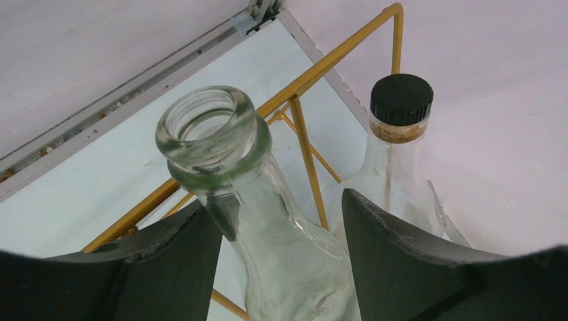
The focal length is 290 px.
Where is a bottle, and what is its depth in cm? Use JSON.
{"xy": [387, 180], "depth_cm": 17.6}
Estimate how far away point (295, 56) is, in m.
0.363
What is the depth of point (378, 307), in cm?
9.2
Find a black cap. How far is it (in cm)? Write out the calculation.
Pixel: (403, 93)
Opposite edges: (371, 96), (430, 103)
Apparent size = √((430 − 371)² + (103 − 96)²) = 59 px
True size ≈ 2.7 cm
Depth = focal length × true size / apparent size = 290 × 2.7 / 59 = 13.3 cm
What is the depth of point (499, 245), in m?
0.385
